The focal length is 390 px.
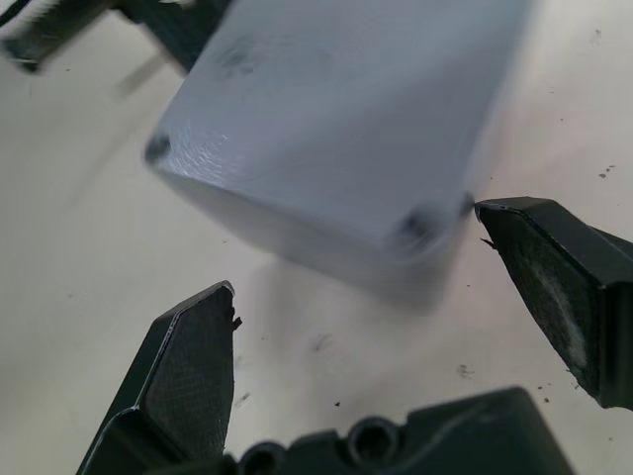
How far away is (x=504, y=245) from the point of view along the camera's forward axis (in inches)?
3.17

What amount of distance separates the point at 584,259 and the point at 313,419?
0.077 m

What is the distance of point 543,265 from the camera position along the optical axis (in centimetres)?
7.1

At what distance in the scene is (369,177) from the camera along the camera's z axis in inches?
2.95

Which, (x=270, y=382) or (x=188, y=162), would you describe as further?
(x=270, y=382)

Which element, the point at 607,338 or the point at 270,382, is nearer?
the point at 607,338

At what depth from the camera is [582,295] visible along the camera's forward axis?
0.216ft

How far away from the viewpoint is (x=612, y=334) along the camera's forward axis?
65mm

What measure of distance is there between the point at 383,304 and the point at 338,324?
14mm

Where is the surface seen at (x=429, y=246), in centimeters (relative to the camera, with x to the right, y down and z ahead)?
(2.2, 0.2, 7.5)

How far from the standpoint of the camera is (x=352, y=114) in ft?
0.259

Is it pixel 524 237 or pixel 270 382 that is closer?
pixel 524 237

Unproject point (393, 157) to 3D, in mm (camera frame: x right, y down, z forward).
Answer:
(14, -14, 73)

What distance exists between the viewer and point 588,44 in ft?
0.434

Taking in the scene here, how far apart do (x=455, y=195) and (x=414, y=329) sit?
52 millimetres

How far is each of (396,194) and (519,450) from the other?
4.6 centimetres

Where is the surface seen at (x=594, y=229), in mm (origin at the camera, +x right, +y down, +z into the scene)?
(49, -1, 68)

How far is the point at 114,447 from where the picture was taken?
0.060m

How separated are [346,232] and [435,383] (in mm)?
55

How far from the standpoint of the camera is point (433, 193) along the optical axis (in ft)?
0.230
